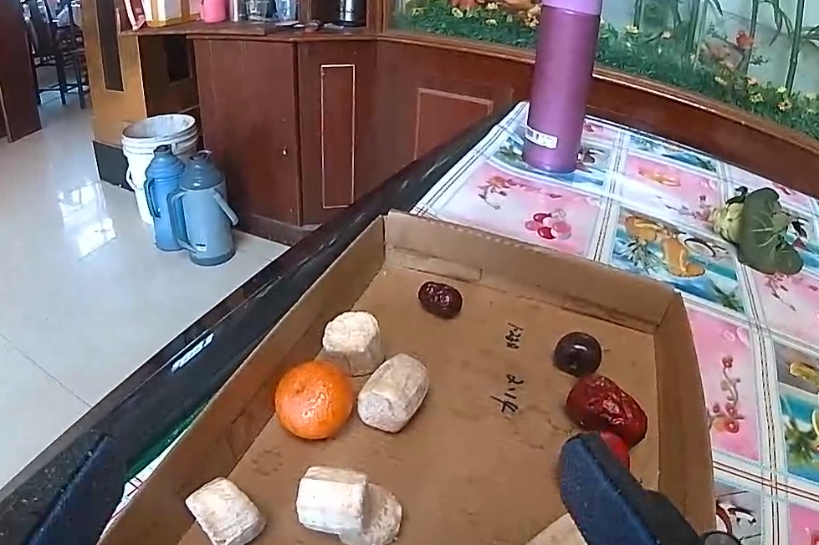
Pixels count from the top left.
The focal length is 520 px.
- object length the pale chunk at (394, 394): 1.5 in.
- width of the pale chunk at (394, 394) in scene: 1.0 in.
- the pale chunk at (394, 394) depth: 8.8 in.
